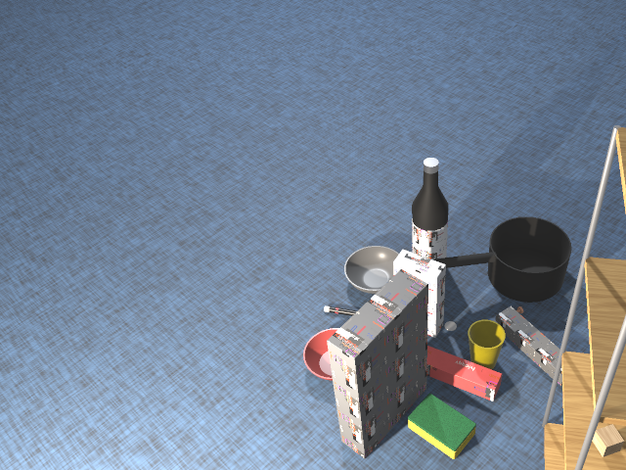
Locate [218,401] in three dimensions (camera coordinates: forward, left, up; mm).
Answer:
(1358, 184, -326)

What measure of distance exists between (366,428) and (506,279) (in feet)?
1.544

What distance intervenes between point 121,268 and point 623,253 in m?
1.161

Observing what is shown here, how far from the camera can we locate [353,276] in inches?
60.62

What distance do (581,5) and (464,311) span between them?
1466 mm

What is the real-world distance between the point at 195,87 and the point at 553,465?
1567 mm

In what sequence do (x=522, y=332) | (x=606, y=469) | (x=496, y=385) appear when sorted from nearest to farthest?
1. (x=606, y=469)
2. (x=496, y=385)
3. (x=522, y=332)

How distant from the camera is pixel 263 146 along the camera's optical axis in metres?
1.950

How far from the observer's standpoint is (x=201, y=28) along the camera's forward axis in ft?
8.201

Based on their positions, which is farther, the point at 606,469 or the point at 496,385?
the point at 496,385

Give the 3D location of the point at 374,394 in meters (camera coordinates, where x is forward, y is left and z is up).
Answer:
(1.140, -0.102, -0.264)

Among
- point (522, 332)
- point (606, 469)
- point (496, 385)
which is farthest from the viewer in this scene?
point (522, 332)

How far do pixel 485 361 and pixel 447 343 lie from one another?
4.24 inches

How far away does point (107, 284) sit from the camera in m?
1.623

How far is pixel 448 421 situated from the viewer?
123.2cm

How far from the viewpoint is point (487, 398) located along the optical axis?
1.291m

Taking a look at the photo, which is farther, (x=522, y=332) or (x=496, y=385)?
(x=522, y=332)

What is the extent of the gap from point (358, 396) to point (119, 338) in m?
0.635

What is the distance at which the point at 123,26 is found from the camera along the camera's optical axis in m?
2.568

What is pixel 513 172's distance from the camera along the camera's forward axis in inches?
69.26

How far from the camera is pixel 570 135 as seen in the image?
6.056 feet

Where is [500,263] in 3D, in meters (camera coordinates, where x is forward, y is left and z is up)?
(1.421, -0.391, -0.060)

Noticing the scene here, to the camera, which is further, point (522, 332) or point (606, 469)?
point (522, 332)
